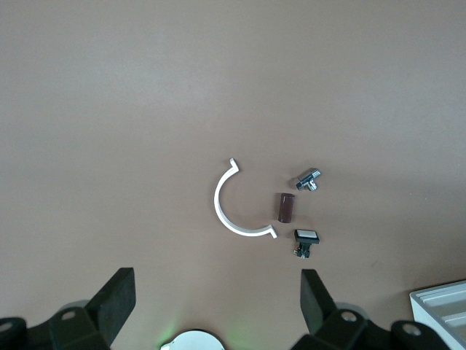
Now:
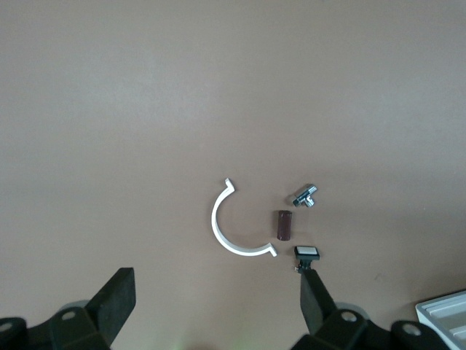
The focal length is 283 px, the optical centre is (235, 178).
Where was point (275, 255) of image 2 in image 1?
[275, 237]
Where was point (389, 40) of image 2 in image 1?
[402, 26]
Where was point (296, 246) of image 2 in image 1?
[297, 229]
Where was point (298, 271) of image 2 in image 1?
[297, 254]
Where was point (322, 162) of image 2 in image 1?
[328, 147]
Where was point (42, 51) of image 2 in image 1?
[52, 19]
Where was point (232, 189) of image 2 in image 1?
[236, 170]
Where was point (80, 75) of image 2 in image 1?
[89, 46]
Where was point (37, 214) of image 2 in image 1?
[41, 185]
